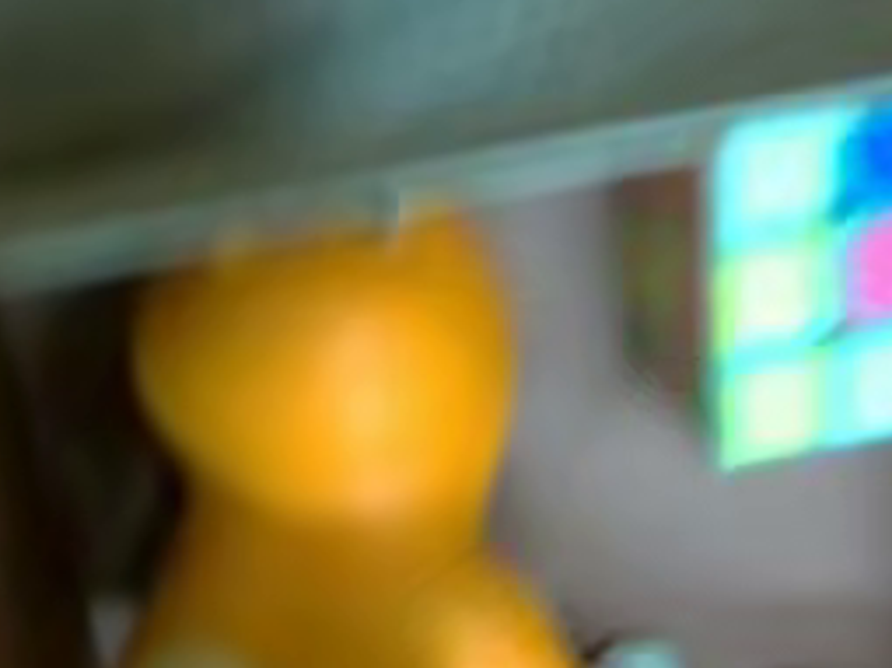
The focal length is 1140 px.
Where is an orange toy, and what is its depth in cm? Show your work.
Location: (348, 645)
Edges: (150, 612), (567, 660)
Size in the image = sqrt((567 - 150)^2 + (660 - 612)^2) = 420 px
True size: about 6.7 cm
Depth = focal length * true size / size in the image = 1140 * 6.7 / 420 = 18.2 cm
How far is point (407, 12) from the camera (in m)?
0.21
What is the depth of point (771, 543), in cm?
25.4
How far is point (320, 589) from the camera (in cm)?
17.3
